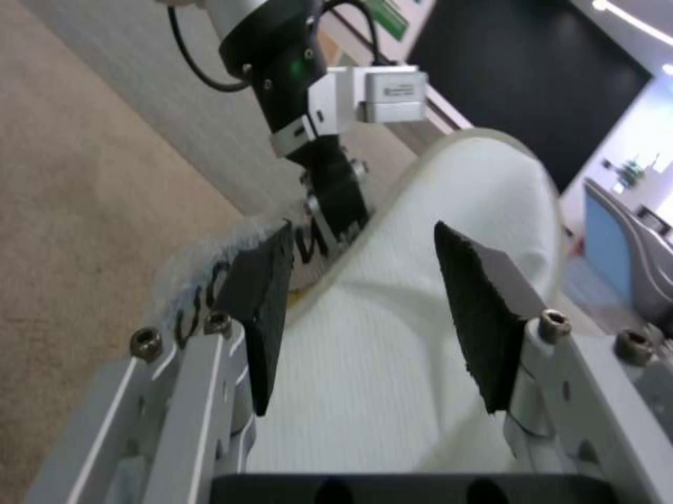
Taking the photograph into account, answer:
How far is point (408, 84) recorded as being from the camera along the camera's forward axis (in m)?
0.22

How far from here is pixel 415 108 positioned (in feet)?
0.73

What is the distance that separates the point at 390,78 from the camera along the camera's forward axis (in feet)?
0.72

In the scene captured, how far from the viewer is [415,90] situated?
22.1 centimetres
